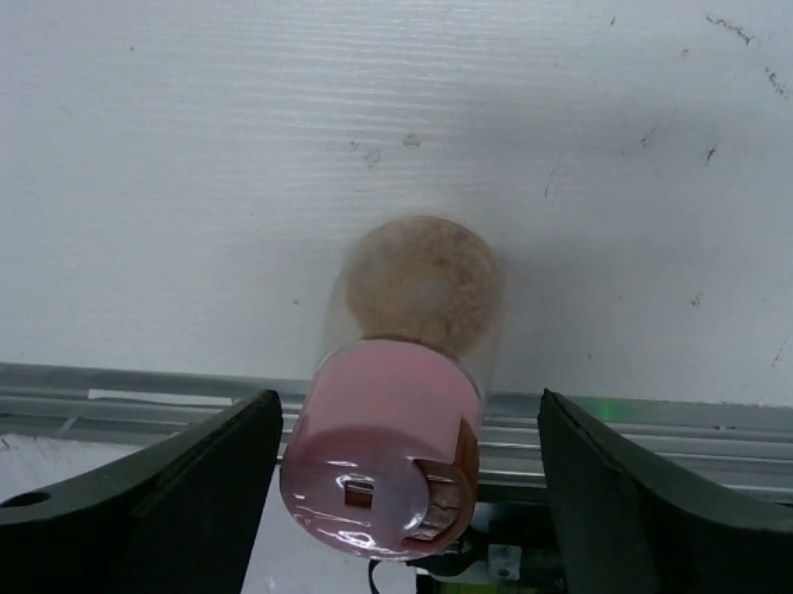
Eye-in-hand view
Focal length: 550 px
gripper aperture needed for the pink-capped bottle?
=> Probably around 4.3 centimeters.
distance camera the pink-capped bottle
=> About 11.8 centimeters.
